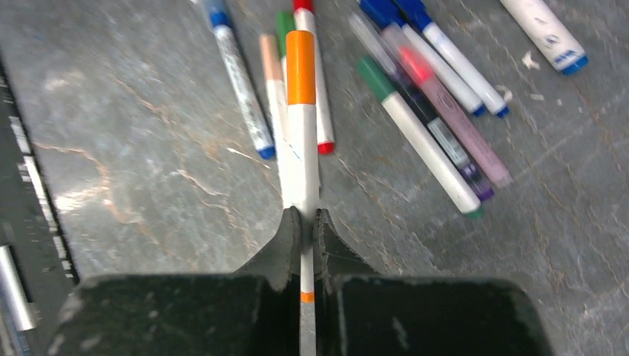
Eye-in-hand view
Work out how far the surface at column 596, row 24 is from the camera's viewpoint.
1. 404 mm
2. 90 mm
3. 191 mm
3. 191 mm
Is the surface at column 317, row 23 more than 500 mm from where the picture was taken?
1. No
2. Yes
1. No
Give me the depth of the surface at column 71, row 288.
1. 246 mm
2. 525 mm
1. 246 mm
